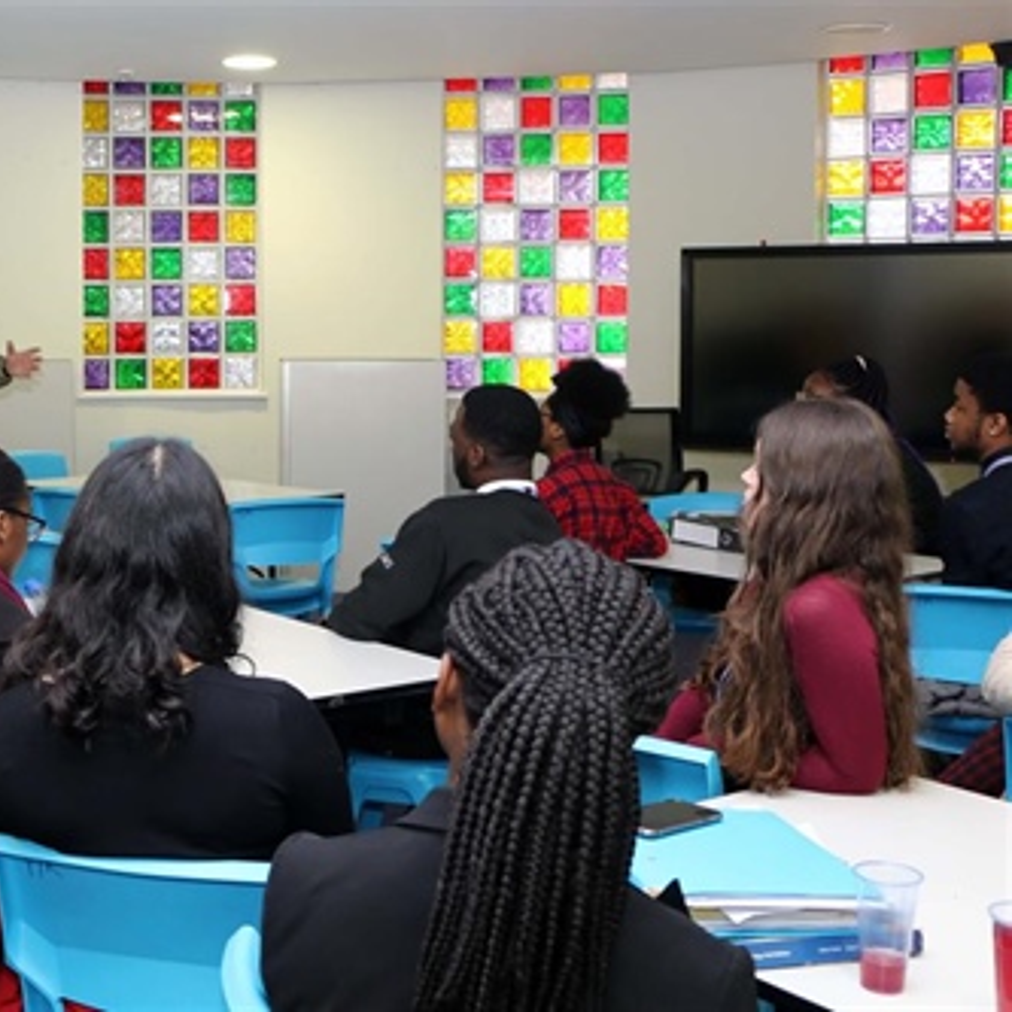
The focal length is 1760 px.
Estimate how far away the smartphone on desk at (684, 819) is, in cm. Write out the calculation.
Edges: (638, 829), (721, 812)
Physical size: about 11.2 cm
Size in the image = sqrt((721 - 638)^2 + (829 - 812)^2) = 85 px
Distance from the camera = focal length * physical size / size in the image = 1760 * 11.2 / 85 = 231.9 cm
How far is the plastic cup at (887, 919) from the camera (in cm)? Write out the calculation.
Edges: (887, 861), (887, 995)
Physical size: about 13.9 cm
Size in the image = 995 - 861 = 134 px
Distance from the camera = focal length * physical size / size in the image = 1760 * 13.9 / 134 = 182.6 cm
